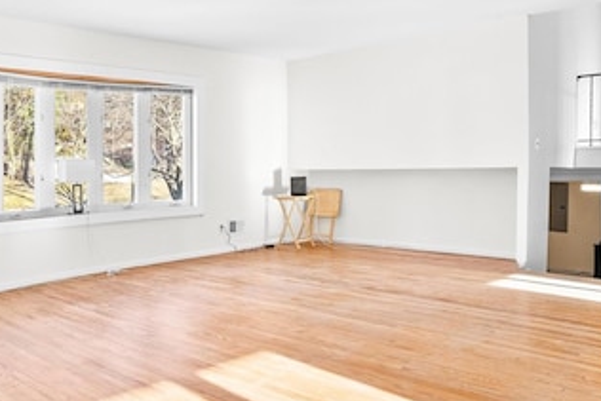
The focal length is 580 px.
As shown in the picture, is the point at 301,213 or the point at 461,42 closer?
the point at 461,42

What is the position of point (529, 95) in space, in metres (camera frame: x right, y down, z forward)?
(2.16, -1.04, 5.98)

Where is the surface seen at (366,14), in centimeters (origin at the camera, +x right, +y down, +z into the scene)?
(58, -173, 538)

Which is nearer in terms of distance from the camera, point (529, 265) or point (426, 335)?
point (426, 335)

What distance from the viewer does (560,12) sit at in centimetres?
622

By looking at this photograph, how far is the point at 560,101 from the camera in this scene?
6910 mm

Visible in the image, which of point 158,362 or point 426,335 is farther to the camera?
point 426,335

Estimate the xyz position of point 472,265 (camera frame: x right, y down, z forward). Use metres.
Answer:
(1.71, 0.64, 6.41)

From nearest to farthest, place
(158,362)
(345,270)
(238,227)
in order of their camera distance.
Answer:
(158,362), (345,270), (238,227)

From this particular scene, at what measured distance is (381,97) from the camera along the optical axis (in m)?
6.96

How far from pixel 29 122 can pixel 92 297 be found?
5.87 ft

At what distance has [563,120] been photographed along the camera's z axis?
705 centimetres

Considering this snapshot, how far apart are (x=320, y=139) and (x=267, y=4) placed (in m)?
2.84

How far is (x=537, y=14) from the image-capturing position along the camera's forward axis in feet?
19.2

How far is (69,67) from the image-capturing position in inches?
204

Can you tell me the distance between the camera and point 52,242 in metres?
5.17

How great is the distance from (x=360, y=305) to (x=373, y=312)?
229 millimetres

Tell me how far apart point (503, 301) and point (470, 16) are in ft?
8.82

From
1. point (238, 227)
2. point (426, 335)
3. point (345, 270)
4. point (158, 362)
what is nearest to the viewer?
point (158, 362)

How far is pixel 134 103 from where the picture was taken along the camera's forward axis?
596 cm

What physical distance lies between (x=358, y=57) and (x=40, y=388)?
549cm

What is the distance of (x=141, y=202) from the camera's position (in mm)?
6117

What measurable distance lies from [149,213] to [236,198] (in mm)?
1378
